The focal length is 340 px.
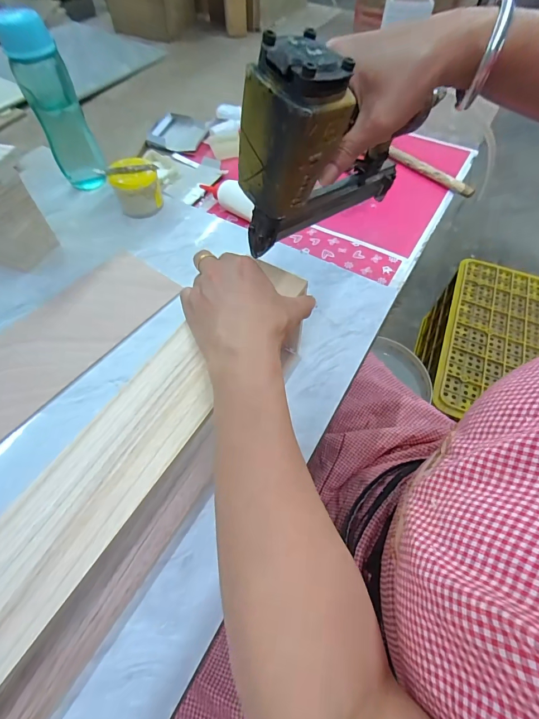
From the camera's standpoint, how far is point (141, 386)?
28.5 cm

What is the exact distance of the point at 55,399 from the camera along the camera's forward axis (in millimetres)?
427

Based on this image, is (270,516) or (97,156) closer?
(270,516)

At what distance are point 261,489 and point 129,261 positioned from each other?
0.48 metres

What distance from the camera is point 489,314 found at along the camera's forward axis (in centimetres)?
101.7

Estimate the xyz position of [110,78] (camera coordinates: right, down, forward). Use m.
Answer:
(-0.443, -0.782, 0.958)

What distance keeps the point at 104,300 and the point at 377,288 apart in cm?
41.2

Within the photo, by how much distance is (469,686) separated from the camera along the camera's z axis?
133 mm

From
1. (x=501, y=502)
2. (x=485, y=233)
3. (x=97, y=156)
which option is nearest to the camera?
(x=501, y=502)

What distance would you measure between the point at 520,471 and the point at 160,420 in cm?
23.3

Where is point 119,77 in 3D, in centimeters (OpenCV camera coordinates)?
(-42.2, -79.4, 96.7)

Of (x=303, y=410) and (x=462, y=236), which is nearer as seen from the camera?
(x=303, y=410)

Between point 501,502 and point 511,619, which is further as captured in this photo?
point 501,502

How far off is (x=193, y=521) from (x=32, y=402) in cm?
25.1

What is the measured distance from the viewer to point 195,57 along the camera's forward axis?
1.08m

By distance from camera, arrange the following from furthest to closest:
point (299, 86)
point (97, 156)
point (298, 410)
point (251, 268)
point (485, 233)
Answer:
point (485, 233), point (97, 156), point (298, 410), point (251, 268), point (299, 86)

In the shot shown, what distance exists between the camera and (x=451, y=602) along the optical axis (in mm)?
142

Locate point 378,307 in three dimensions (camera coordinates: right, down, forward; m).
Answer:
(0.162, -0.078, 0.514)

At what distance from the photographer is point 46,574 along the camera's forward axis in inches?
8.45

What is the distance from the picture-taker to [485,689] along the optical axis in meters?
0.13

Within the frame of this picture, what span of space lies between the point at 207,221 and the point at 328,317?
0.944ft

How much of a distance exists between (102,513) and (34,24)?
67.0 centimetres

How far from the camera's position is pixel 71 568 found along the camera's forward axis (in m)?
0.22
